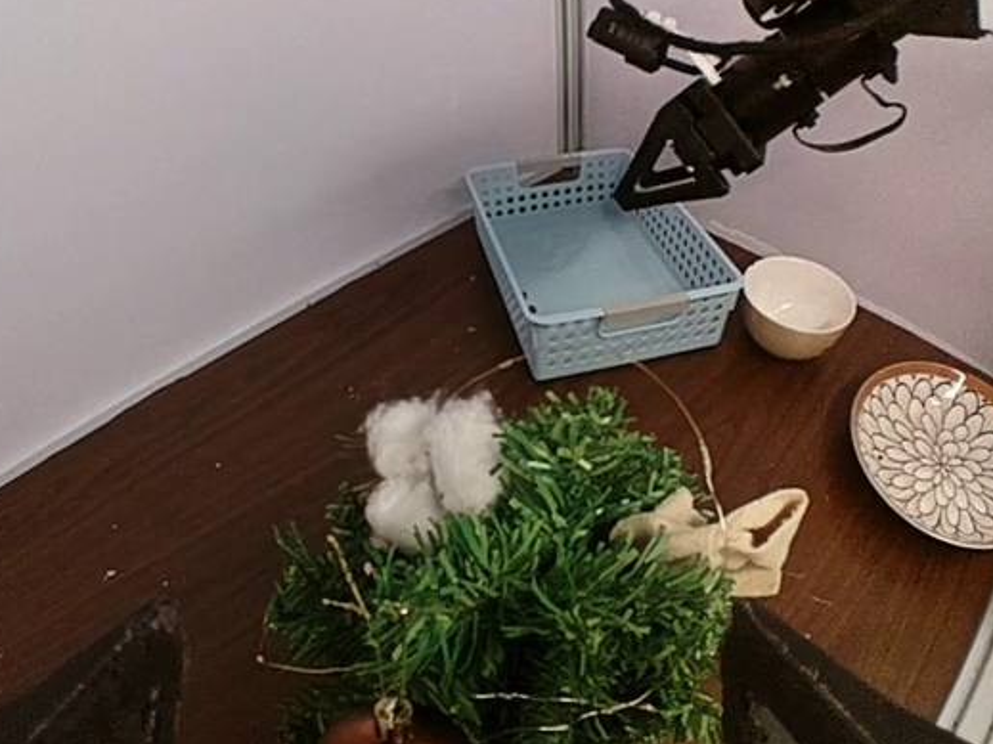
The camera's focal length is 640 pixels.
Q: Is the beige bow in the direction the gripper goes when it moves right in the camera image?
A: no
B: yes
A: B: yes
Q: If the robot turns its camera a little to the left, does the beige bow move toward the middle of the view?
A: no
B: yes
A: A: no
